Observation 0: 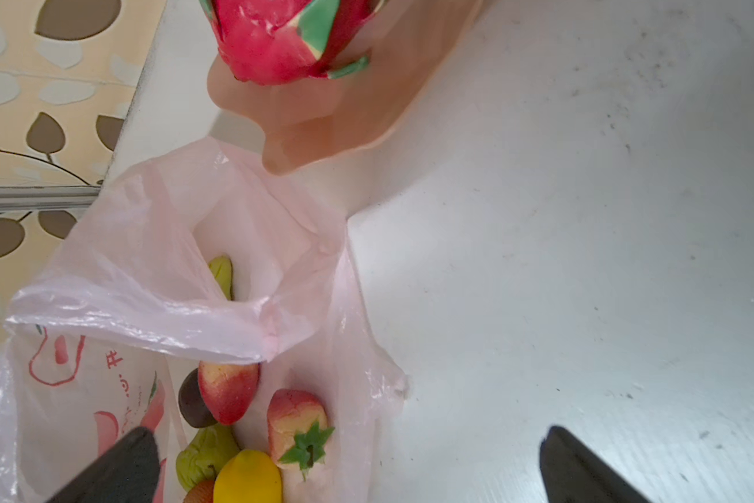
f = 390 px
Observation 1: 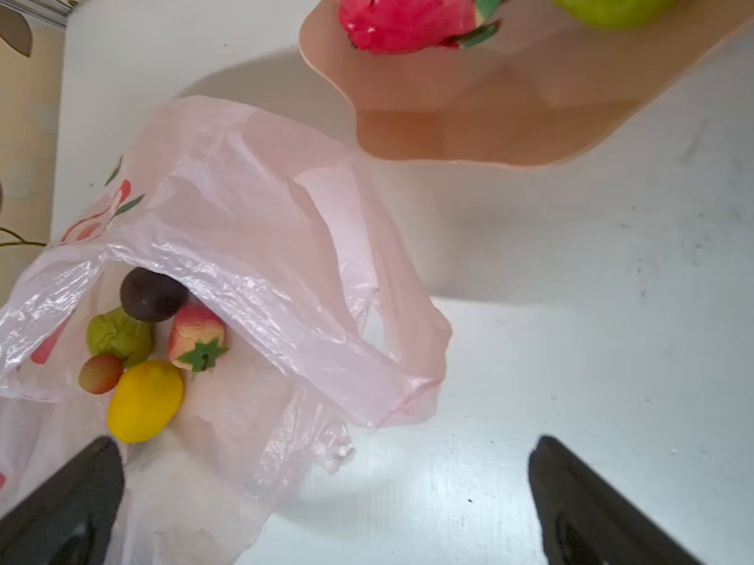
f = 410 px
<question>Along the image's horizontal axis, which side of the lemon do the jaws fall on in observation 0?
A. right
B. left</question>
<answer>A.</answer>
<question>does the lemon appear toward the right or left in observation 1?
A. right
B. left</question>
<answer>B.</answer>
